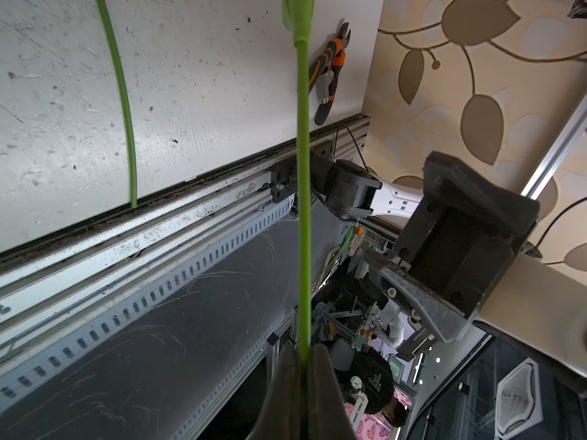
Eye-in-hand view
Operator: Pixel [190, 284] — depth?
Robot: Approximately 36.7cm
Operator: Please verify whether the lens is less than 60cm from pixel [194, 336].
Robot: Yep
Operator: Range to pixel [321, 172]?
Robot: Approximately 44.1cm
Operator: How far does the camera sit from pixel [30, 297]?
Robot: Approximately 22.2cm
Operator: Camera distance of pixel [279, 175]?
Robot: Approximately 42.9cm
Operator: Which is closer to the camera if you compare pixel [39, 123] and pixel [230, 191]?
Robot: Pixel [39, 123]
